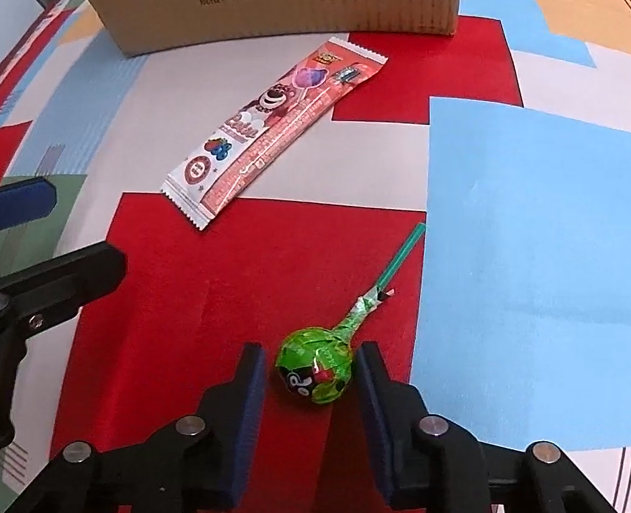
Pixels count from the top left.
<question>Measure point (256, 487) to point (366, 354), straight line. In cm, please. Answer in JSON.</question>
<answer>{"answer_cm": 6.5}</answer>
<question>From this vantage point, how far off is point (538, 22) (cm)? Answer in JSON.</question>
<answer>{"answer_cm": 18.8}</answer>
<question>How far does the camera sit from point (366, 354) (cm)? Answer in JSON.</question>
<answer>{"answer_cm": 11.1}</answer>
<question>Do you think point (182, 456) or the tablecloth near (555, 207) is closer to the camera? Answer in JSON.</question>
<answer>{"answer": "point (182, 456)"}</answer>
<question>What's the depth to the green lollipop near (316, 372) (cm)? Answer in JSON.</question>
<answer>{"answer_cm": 11.1}</answer>
